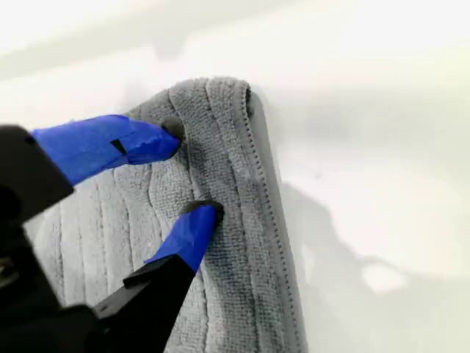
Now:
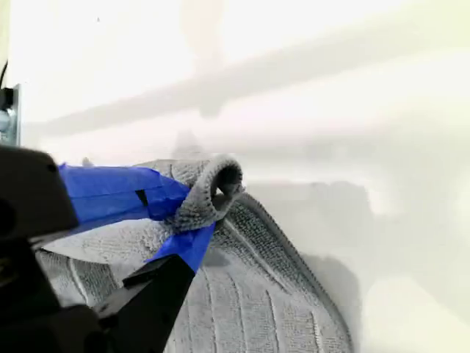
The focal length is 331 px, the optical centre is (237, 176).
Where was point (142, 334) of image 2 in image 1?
on the gripper
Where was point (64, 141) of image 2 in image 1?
out of view
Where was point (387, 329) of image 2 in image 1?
out of view
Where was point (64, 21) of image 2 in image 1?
out of view
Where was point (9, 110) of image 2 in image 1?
out of view
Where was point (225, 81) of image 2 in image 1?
out of view
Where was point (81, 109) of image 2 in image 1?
out of view
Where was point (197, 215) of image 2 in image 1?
moved
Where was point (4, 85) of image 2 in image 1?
out of view
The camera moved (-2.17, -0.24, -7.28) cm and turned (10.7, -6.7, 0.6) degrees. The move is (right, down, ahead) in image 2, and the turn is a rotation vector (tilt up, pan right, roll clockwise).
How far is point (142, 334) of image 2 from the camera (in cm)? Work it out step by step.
Same point in image 1: it moves with the camera, so can't triangulate
Depth ≈ 8.5 cm
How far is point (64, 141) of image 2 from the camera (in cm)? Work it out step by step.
Same point in image 1: out of view, so can't triangulate
Depth ≈ 32.8 cm
